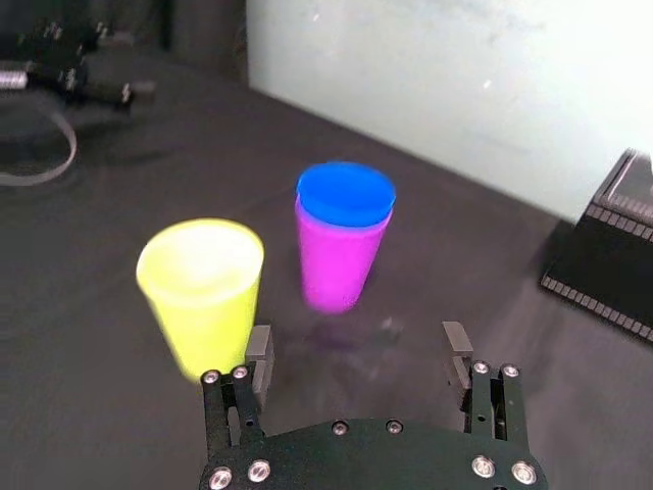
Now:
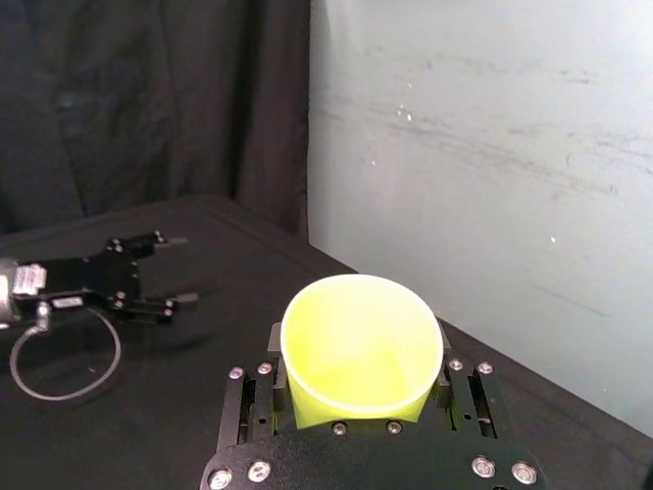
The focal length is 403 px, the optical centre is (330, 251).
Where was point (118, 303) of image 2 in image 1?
[70, 82]
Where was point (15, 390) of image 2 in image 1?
out of view
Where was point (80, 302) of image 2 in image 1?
[22, 82]
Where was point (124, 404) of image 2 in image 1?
[89, 196]
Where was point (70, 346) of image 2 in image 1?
[14, 156]
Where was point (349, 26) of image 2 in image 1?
out of view
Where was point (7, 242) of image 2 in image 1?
out of view
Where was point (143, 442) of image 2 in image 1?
[116, 220]
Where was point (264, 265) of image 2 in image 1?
[213, 102]
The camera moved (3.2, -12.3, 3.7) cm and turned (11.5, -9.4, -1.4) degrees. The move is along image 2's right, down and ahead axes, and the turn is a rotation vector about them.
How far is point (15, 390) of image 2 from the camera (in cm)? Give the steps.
In image 1: out of view, so can't triangulate
Depth by eye ≈ 38.8 cm
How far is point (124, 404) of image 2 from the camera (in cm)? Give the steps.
In image 1: (89, 196)
Lens distortion: small
With the camera's turn undone = (89, 196) rotated by (-11.5, 9.4, 1.4) degrees = (173, 274)
Shift in y = 274 - 404 = -130 px
Pixels from centre = 274 - 251 = 23 px
Depth = (focal length * move down - pixels from centre * move ahead) / shift = (403 * (-12.3) - 23 * 3.7) / (-130) = (-4956.9 - 85.1) / (-130) = -5042 / (-130) = 38.8 cm
